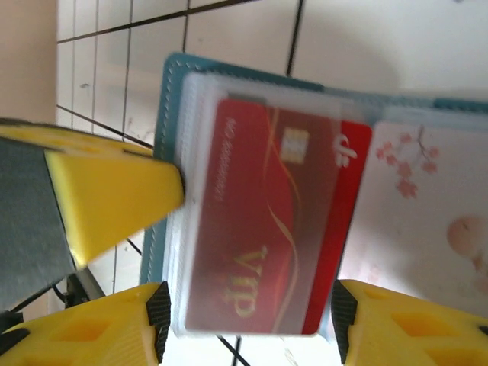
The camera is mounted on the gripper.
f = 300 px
How far am I from the red credit card @ column 275, row 169, measured at the fingertips? 4.2 centimetres.
